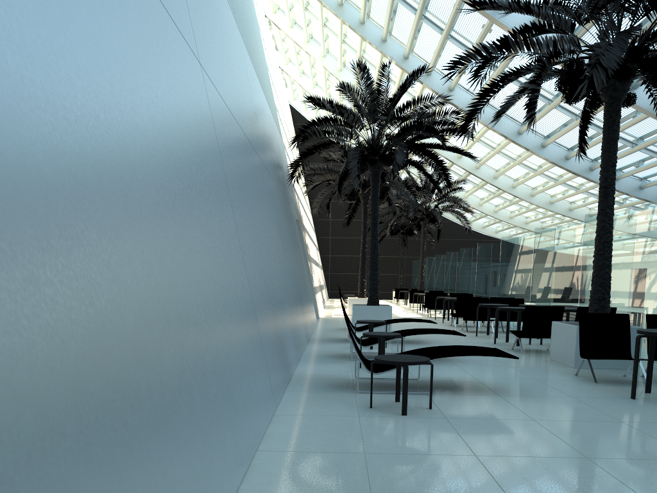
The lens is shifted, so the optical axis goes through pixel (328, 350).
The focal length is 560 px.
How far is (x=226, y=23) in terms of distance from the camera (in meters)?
8.12

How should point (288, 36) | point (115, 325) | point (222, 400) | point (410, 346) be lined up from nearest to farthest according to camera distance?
1. point (115, 325)
2. point (222, 400)
3. point (410, 346)
4. point (288, 36)

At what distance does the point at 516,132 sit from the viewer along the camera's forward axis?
64.8 feet

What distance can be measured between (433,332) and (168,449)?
715cm

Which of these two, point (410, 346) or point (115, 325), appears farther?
point (410, 346)

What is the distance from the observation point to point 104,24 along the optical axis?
2631 millimetres

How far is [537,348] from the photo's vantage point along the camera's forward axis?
1103cm

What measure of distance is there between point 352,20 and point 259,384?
18725 mm

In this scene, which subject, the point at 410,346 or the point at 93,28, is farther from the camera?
the point at 410,346

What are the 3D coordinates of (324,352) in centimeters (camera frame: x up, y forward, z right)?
(-3, 996, -6)

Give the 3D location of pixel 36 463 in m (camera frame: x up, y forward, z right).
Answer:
(-0.29, 1.41, -0.74)

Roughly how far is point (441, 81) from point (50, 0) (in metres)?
19.9

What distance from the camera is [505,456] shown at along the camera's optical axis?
4.12m

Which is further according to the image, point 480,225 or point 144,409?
point 480,225

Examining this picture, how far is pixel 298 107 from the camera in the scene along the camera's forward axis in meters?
37.2

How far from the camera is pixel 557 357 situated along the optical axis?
9.17m

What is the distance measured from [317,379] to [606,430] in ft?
11.3

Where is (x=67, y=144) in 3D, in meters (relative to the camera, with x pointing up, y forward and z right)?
(0.72, 1.97, -0.92)

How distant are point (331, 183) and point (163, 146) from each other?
17.2 m

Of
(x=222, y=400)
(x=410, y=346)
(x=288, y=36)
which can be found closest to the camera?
(x=222, y=400)

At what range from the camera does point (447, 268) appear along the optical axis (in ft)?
82.6

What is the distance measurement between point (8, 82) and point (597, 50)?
7420 mm

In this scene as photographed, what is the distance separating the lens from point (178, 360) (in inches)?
108
